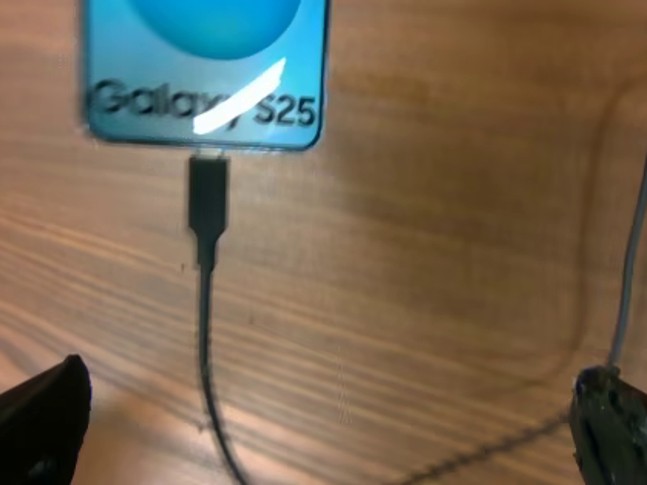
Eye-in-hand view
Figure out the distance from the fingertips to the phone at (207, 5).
About 10.8 centimeters.

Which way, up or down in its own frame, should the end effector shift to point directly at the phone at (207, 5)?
Up.

